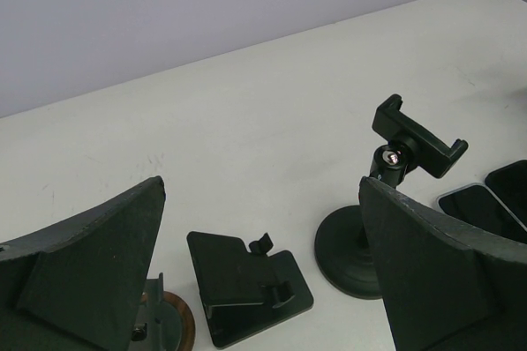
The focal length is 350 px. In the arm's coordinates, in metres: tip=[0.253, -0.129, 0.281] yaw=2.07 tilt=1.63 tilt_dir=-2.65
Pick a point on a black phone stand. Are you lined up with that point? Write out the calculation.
Black phone stand: pixel (254, 289)
Spot straight below the gripper: (291, 343)
Gap right in the picture ≈ -0.027 m
Gap up in the picture ≈ 0.024 m
Picture right, in the arm's axes = (cos(yaw), sin(yaw)) = (cos(2.07), sin(2.07)) = (-0.479, 0.878)
Picture up, in the arm's axes = (-sin(yaw), cos(yaw)) = (-0.878, -0.479)
Move = gap right × picture right + gap up × picture up = -0.027 × (-0.479, 0.878) + 0.024 × (-0.878, -0.479) = (-0.008, -0.035) m
New position = tip + move = (0.253, -0.129) + (-0.008, -0.035) = (0.245, -0.164) m
Length of the move = √((-0.008)² + (-0.035)²) = 0.036 m
Lined up (within 0.02 m)? 0.036 ≥ 0.02, so no
